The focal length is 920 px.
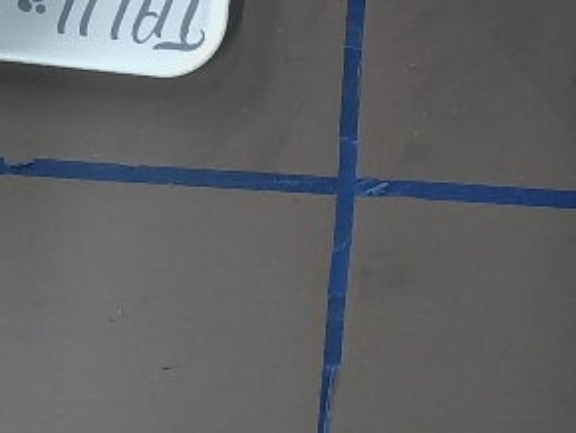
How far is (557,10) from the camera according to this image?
50.8 cm

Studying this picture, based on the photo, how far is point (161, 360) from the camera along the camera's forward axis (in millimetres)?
523

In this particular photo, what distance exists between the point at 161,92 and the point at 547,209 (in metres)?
0.23

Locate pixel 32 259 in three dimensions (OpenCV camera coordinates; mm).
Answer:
(-143, 24, 514)

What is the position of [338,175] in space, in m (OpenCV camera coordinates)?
(0.028, -0.023, 0.515)

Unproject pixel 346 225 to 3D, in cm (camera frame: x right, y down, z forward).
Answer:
(3.3, 0.5, 51.8)

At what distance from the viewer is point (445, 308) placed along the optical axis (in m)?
0.52

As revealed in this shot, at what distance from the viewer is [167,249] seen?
1.696 ft

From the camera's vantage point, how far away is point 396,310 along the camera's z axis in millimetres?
524

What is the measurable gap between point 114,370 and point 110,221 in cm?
8.5

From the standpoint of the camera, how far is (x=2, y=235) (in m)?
0.51

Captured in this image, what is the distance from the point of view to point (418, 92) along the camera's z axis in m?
0.51

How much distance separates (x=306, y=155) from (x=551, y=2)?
0.16 meters

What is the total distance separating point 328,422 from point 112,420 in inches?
4.85

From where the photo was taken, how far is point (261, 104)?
20.09 inches

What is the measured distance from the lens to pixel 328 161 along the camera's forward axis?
20.26 inches

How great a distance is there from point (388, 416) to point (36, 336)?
0.20 metres

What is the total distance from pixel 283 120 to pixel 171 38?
0.08 meters
